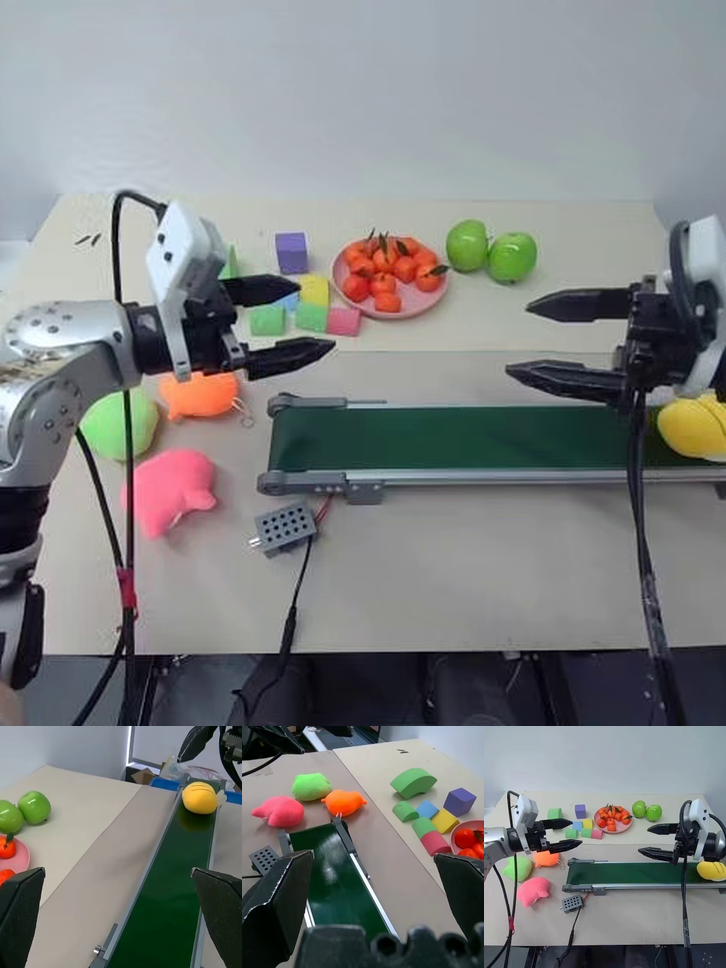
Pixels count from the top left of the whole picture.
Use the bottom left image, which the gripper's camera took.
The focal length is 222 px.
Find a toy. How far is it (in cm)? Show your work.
Location: (199, 796)
Edge pixels: (203, 782), (203, 814)
Size in the image = 814 - 782 = 32 px
Real size ≈ 6.8 cm
Depth = focal length * real size / size in the image = 222 * 6.8 / 32 = 47.2 cm
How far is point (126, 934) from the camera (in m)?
0.251
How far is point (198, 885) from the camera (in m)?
0.098
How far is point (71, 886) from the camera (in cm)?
38.7
